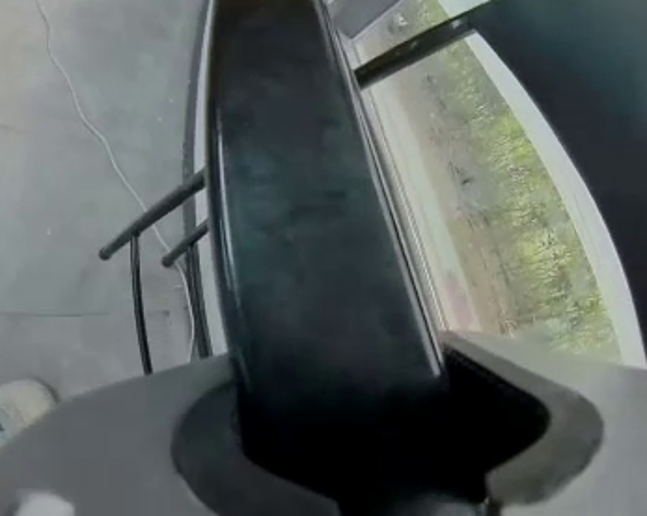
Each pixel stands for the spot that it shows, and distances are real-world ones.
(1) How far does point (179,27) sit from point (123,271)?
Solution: The distance is about 882mm.
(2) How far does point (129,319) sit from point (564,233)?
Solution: The distance is about 853mm.
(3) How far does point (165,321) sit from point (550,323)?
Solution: The distance is about 774mm.
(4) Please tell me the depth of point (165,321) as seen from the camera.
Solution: The depth is 577mm.
